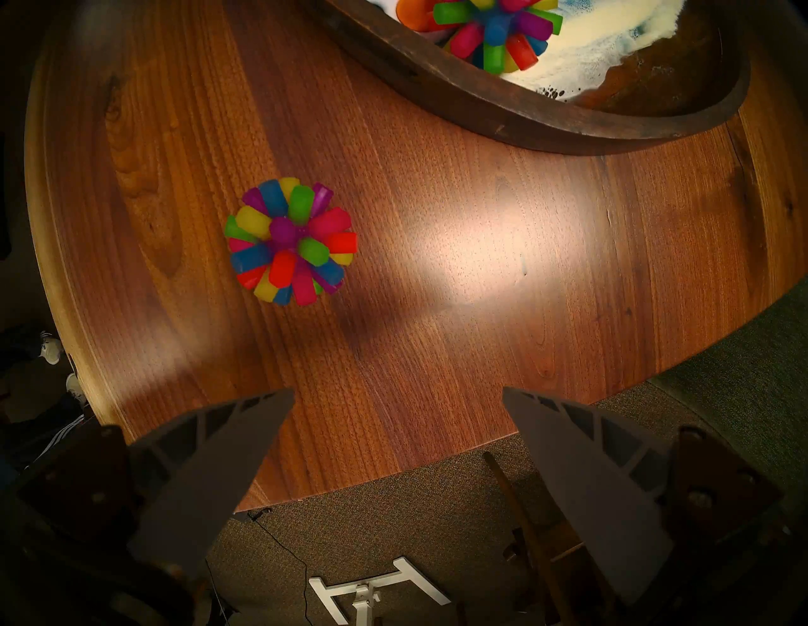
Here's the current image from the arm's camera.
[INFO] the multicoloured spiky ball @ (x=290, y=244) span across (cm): 7
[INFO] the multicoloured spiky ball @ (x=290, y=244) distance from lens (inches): 6
